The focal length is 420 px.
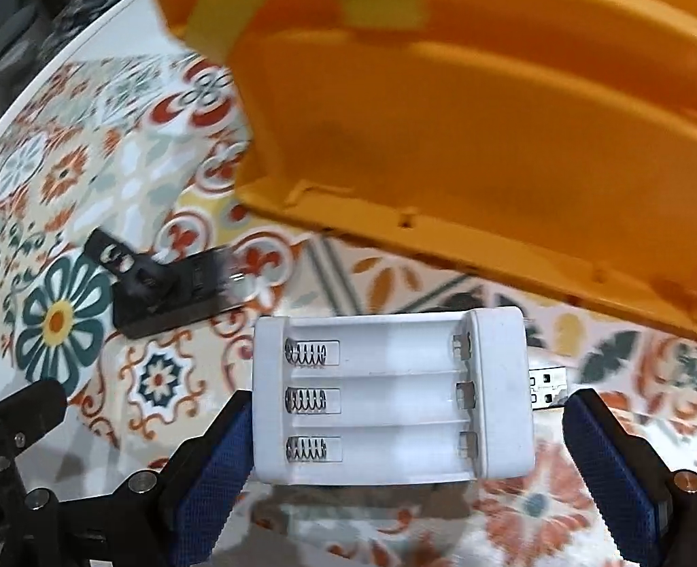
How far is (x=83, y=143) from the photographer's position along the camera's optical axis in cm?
28.7

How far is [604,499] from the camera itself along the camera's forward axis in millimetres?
75

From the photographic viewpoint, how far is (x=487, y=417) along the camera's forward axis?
96 millimetres

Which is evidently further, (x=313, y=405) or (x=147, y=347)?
(x=147, y=347)

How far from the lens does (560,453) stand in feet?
0.50

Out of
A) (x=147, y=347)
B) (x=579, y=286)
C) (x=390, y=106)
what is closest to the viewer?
(x=390, y=106)

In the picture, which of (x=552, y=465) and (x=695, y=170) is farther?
(x=552, y=465)

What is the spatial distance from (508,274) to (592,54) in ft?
0.37

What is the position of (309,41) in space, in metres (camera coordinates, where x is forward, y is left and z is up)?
(0.110, 0.014, 0.071)

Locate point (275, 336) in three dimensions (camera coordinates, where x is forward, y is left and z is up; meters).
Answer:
(0.111, 0.020, -0.014)

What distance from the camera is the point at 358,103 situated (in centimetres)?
13.7

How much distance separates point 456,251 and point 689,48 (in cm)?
13.3

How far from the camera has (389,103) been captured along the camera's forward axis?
13.1 cm

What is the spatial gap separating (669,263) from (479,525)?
0.14 metres

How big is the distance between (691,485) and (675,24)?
101mm

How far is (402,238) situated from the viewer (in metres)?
0.19

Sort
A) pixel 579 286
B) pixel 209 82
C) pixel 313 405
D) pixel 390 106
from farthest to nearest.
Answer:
1. pixel 209 82
2. pixel 579 286
3. pixel 390 106
4. pixel 313 405

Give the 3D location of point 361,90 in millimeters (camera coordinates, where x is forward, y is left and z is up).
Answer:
(129, -3, 64)

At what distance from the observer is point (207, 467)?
8.3 centimetres

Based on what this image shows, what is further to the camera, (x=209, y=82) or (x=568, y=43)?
(x=209, y=82)

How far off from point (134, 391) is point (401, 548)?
146 millimetres

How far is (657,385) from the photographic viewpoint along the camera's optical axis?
0.16m

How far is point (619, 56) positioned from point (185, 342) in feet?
0.69
